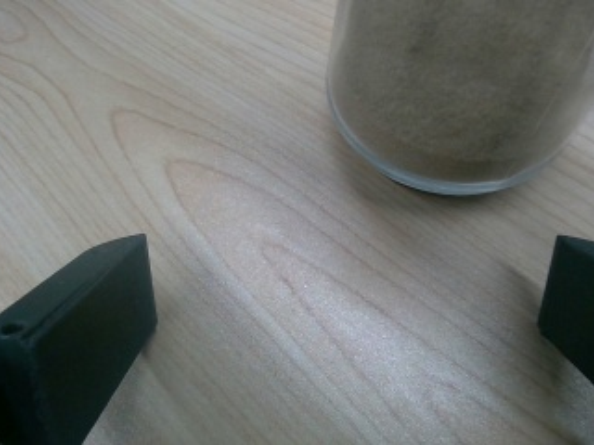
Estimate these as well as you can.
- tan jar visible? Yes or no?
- Yes
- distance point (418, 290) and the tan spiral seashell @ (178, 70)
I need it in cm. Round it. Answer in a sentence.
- I don't see a tan spiral seashell.
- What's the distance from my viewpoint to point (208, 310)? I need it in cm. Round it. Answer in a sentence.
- From where the picture was taken, point (208, 310) is about 8 centimeters away.
